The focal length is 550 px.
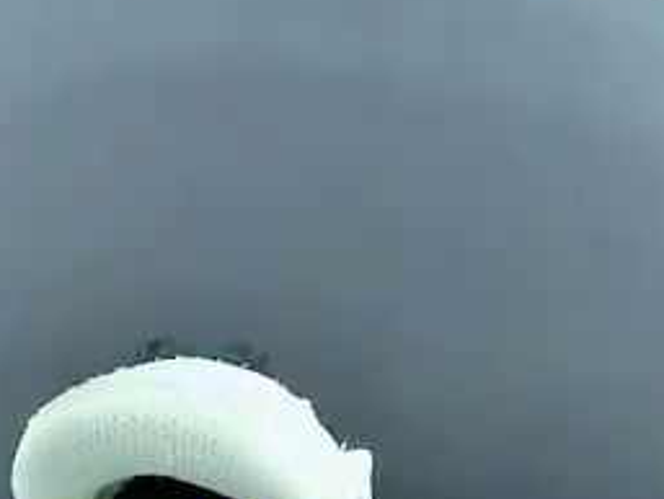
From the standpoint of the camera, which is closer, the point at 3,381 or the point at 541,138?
the point at 3,381

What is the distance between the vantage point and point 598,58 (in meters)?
0.273

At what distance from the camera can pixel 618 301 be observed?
0.689 ft

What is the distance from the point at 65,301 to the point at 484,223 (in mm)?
166

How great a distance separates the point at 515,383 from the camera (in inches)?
7.48

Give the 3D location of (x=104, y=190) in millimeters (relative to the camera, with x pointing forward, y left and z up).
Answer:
(204, 90, 25)

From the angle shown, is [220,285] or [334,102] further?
[334,102]

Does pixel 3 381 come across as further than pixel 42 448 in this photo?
Yes

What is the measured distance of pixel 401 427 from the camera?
0.179 m

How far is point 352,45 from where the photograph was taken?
24.9 cm

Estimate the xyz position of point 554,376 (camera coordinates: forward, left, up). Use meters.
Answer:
(0.193, -0.086, -0.046)

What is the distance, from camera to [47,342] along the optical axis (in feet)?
0.577

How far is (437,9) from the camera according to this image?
0.269 meters

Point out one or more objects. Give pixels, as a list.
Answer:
- white mesh heel collar [184, 430]

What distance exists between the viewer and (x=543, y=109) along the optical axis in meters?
0.248

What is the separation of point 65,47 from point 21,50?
0.026 m

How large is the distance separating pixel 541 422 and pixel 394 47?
178 millimetres

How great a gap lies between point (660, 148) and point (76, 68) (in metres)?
0.298
